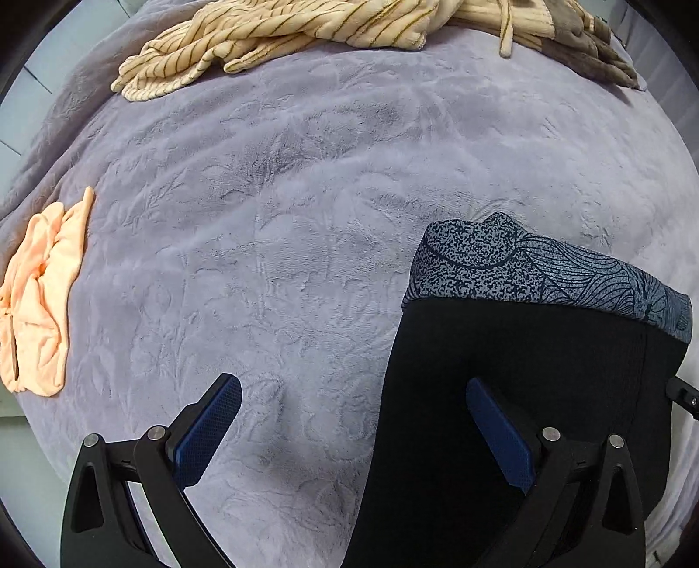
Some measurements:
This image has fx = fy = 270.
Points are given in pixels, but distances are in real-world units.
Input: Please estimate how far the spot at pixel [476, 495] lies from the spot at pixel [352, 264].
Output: 14.5 centimetres
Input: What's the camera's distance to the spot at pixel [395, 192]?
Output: 14.9 centimetres
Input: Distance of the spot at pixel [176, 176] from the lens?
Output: 17.8 centimetres
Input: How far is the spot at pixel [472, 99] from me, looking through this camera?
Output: 16.2 centimetres
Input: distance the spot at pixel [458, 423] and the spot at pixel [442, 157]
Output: 15.6 centimetres
